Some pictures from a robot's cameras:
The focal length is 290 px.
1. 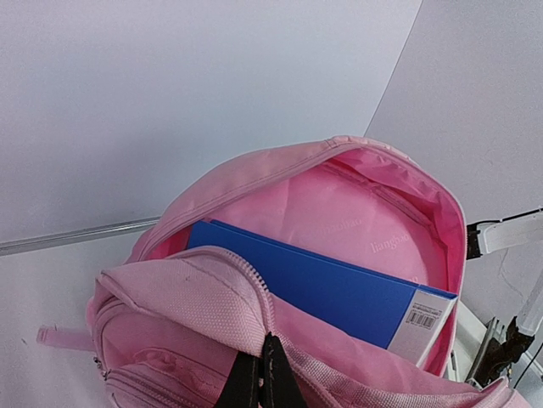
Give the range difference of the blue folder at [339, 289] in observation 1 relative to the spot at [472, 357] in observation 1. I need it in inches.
-13.2 in
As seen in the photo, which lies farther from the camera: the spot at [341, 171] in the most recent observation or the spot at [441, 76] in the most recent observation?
The spot at [441, 76] in the most recent observation
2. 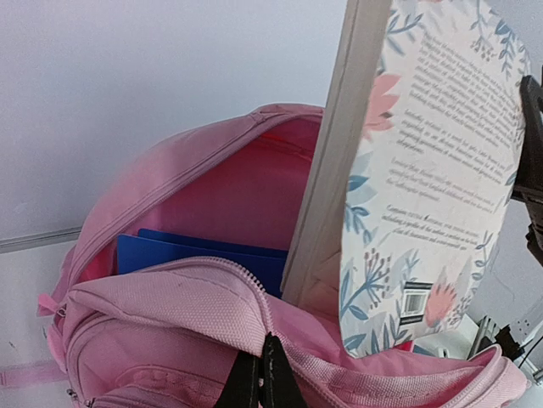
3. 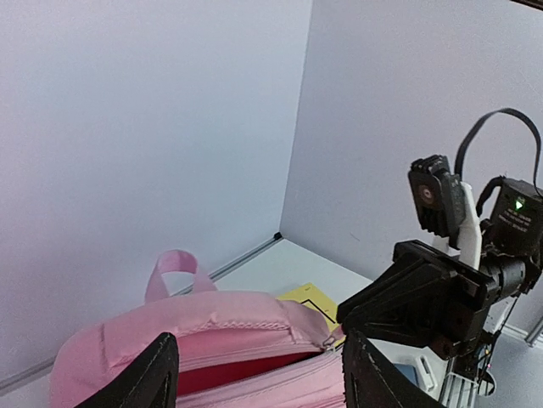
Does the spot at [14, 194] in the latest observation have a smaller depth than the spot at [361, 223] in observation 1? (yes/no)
No
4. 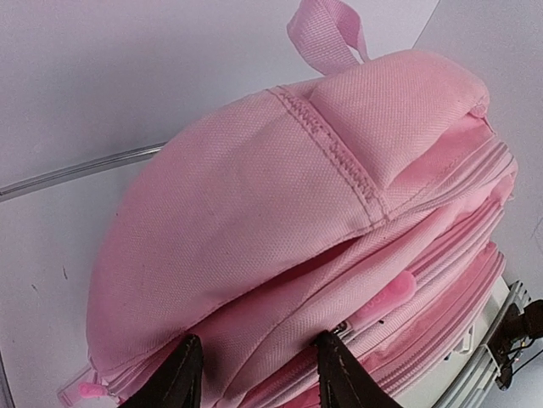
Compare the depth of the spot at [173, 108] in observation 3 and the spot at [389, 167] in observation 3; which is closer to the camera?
The spot at [173, 108] in observation 3
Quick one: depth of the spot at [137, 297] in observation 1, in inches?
4.2 in
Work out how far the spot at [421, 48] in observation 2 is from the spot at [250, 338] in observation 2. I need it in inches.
5.2 in
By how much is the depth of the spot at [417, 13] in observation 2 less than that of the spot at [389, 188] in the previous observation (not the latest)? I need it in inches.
29.8 in
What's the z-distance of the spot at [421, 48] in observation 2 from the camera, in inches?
4.0 in
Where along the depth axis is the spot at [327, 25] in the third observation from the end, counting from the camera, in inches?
23.7 in
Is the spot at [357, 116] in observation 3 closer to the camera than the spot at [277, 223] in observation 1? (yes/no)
No
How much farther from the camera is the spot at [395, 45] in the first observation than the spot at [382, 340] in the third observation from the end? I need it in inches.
25.3 in
